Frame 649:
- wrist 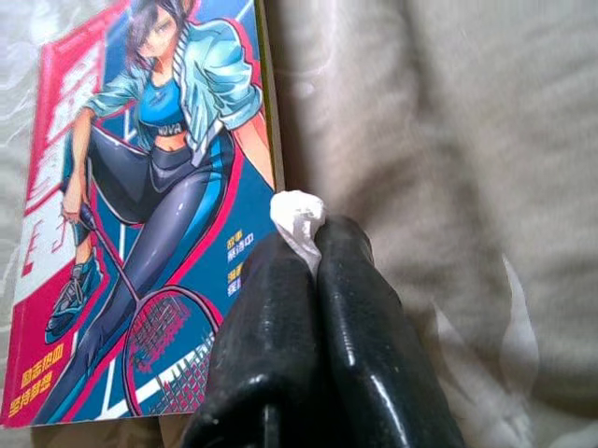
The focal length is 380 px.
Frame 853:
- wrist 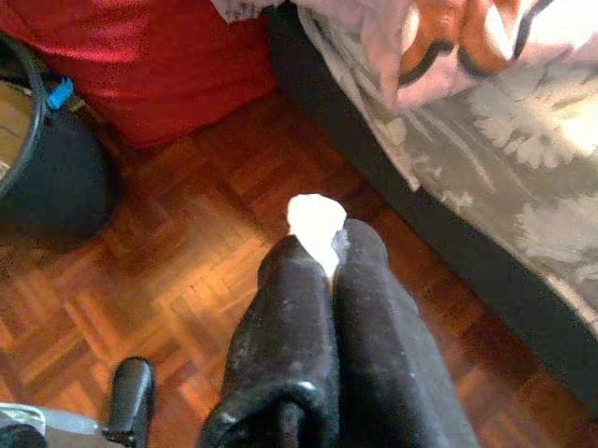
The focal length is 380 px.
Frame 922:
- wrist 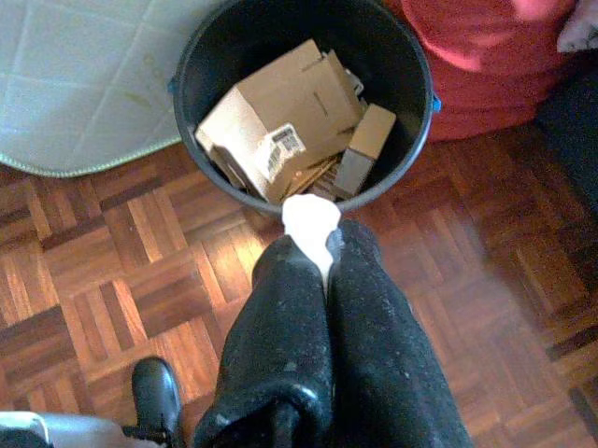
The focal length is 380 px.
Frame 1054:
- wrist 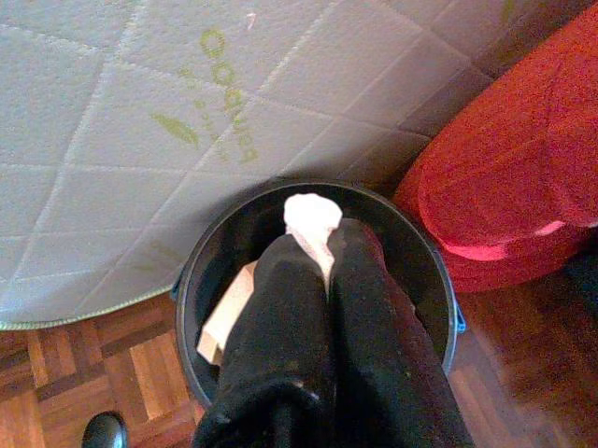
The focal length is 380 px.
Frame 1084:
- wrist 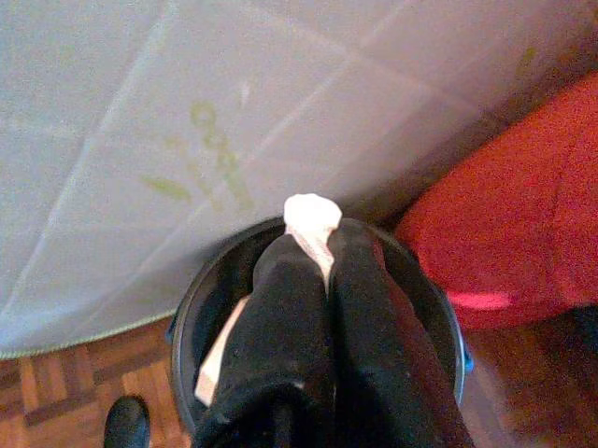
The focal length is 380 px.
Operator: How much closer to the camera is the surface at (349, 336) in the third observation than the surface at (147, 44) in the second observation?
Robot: 0.379 metres
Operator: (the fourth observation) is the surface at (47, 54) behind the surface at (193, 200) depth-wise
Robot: no
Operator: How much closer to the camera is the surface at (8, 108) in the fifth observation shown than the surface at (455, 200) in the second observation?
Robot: 0.219 metres
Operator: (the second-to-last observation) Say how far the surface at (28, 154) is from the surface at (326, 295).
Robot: 0.240 metres
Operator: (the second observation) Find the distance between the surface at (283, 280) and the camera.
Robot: 0.065 metres
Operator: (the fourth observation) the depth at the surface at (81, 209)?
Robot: 0.304 metres
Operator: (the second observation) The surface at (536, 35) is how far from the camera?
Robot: 0.197 metres
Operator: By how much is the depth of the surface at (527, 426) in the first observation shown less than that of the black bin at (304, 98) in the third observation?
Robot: 0.392 metres
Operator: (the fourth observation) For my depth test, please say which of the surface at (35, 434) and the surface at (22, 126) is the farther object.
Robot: the surface at (35, 434)
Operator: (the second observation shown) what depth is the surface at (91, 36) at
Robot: 0.408 metres
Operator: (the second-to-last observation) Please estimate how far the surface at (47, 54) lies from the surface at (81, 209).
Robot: 0.155 metres
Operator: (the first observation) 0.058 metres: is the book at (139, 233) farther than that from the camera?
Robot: yes
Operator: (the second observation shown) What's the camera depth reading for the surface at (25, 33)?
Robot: 0.395 metres
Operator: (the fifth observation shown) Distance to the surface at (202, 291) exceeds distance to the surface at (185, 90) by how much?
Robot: 0.206 metres
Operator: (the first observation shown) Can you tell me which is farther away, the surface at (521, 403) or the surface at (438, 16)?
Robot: the surface at (438, 16)
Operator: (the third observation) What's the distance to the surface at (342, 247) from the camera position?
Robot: 0.078 metres
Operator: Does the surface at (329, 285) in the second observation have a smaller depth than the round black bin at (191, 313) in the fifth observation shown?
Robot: yes
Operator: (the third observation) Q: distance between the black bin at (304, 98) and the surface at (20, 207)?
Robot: 0.556 metres
